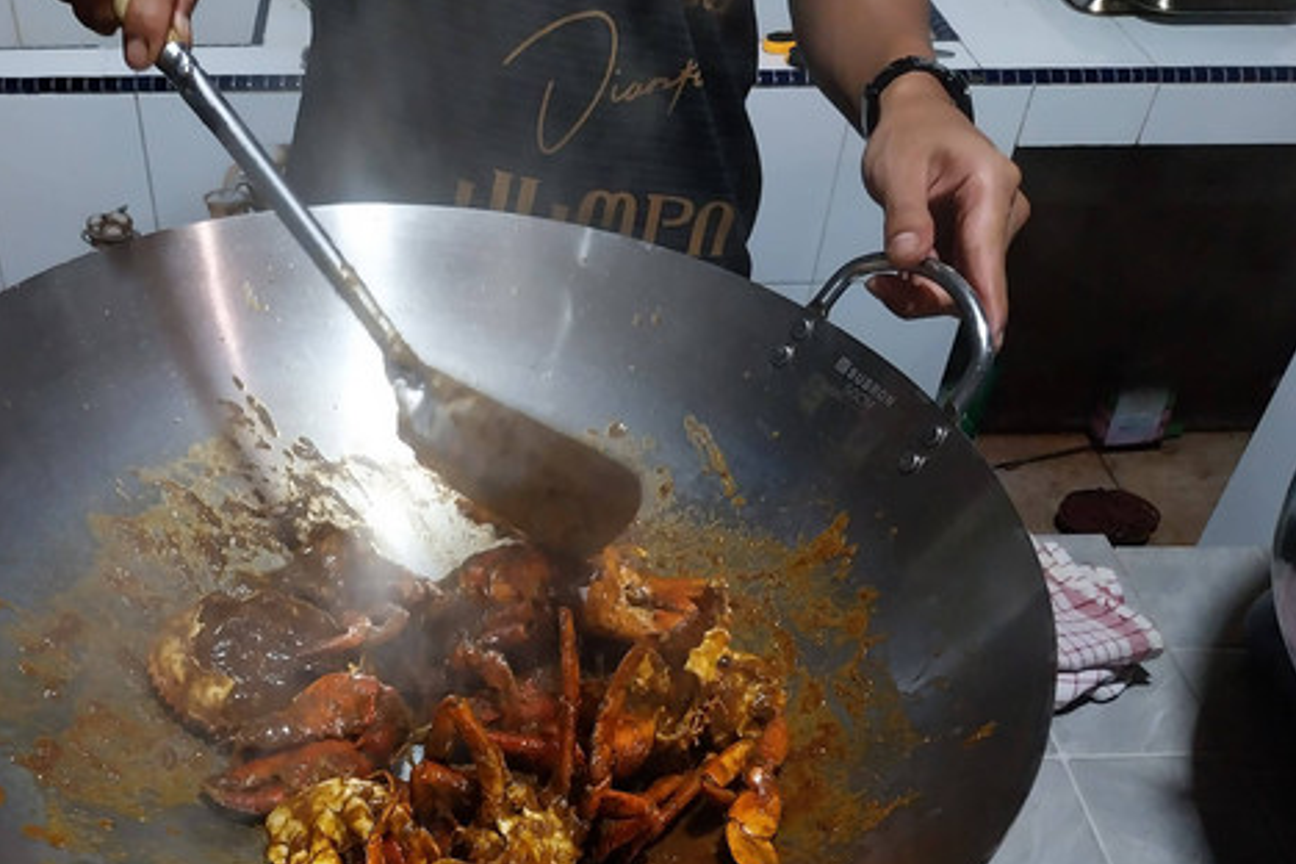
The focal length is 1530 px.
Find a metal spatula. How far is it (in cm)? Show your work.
Position in the image: (438, 400)
Endpoints: (156, 62), (594, 549)
Span in the image = sqrt((594 - 156)^2 + (549 - 62)^2) = 655 px
Actual span ≈ 34.8 cm
Distance from the camera = focal length * actual span / span in the image = 1530 * 34.8 / 655 = 81.3 cm
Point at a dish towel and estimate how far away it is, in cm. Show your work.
Position in the image: (1092, 630)
Endpoints: (1050, 541), (1114, 696)
Span in the image = sqrt((1114 - 1050)^2 + (696 - 541)^2) = 168 px
Actual span ≈ 9.1 cm
Distance from the camera = focal length * actual span / span in the image = 1530 * 9.1 / 168 = 82.9 cm
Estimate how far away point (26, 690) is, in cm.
71.2
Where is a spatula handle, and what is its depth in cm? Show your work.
Position in the image: (281, 198)
Endpoints: (164, 45), (411, 366)
Span in the image = sqrt((411 - 164)^2 + (366 - 45)^2) = 405 px
Actual span ≈ 20.2 cm
Distance from the camera = focal length * actual span / span in the image = 1530 * 20.2 / 405 = 76.3 cm
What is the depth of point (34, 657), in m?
0.726
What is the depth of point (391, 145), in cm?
102.4
